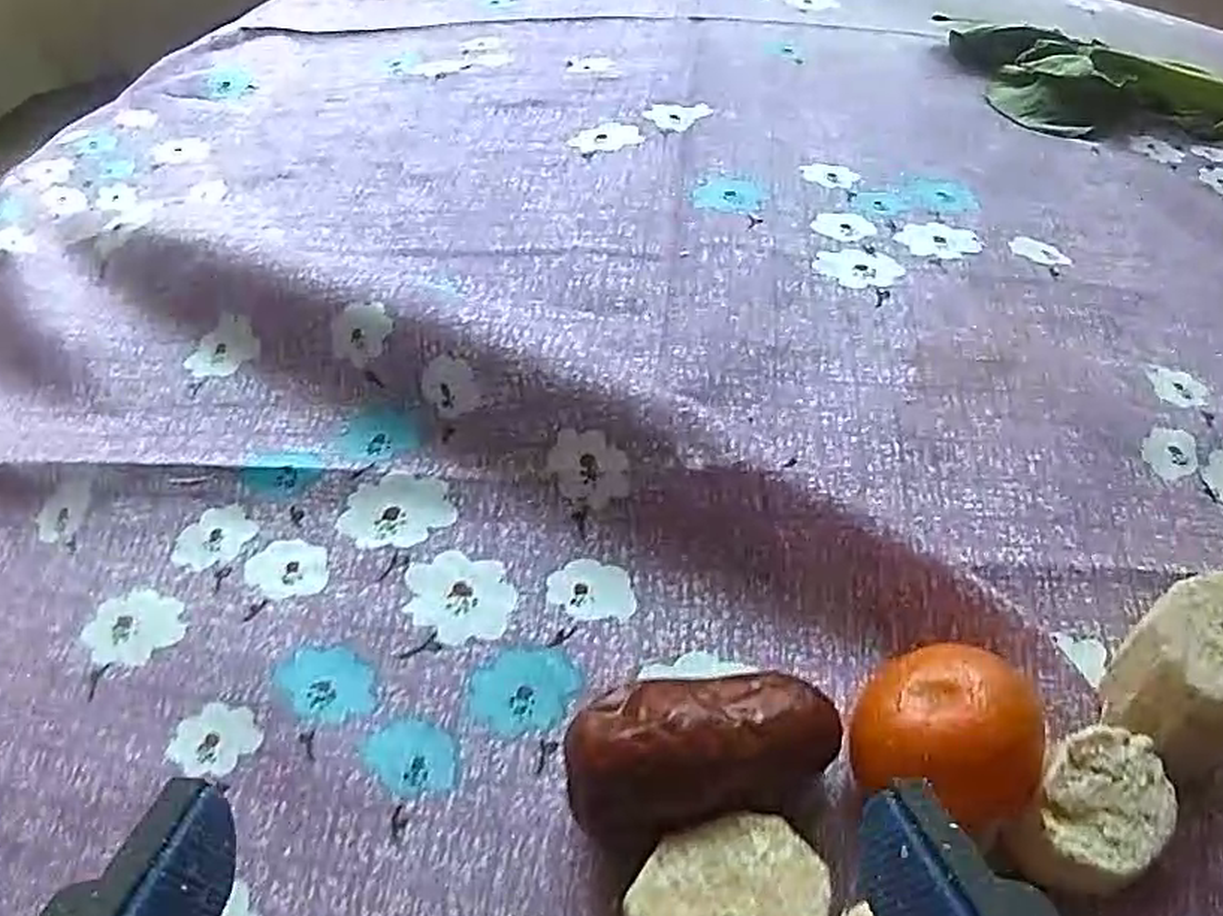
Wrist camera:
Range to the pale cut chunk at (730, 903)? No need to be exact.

Maybe 13 cm.

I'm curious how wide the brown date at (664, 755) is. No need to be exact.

The brown date at (664, 755): about 2 cm.

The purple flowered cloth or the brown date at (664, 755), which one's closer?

I'd say the brown date.

